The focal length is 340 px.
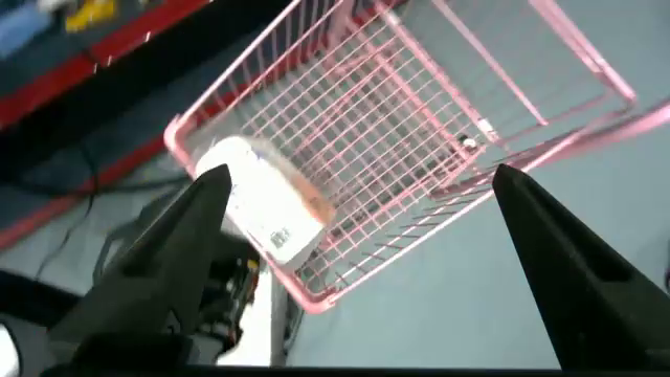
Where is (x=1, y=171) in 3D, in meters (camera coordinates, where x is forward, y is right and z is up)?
(1.043, -1.030, 0.051)

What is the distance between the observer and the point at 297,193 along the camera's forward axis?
0.41 metres

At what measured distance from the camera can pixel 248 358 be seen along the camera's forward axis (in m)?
0.89

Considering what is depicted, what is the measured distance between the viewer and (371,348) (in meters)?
1.11

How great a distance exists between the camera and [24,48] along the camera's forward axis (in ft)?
2.27

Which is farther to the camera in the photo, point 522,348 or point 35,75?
point 522,348

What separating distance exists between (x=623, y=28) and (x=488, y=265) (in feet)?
3.21

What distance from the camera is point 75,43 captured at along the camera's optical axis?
0.69 meters

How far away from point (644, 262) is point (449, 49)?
3.318 ft

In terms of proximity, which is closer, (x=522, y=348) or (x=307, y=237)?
(x=307, y=237)

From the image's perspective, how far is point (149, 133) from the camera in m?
1.08

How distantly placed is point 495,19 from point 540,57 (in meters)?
0.21

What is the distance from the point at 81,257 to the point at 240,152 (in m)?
1.10

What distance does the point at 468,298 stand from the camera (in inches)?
44.20

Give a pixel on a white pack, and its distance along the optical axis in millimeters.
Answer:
(262,204), 392 millimeters

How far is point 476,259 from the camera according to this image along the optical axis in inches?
44.06

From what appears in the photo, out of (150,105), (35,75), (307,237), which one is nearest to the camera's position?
(307,237)

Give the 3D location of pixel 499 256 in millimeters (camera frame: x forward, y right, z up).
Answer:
(1121, 545, -226)
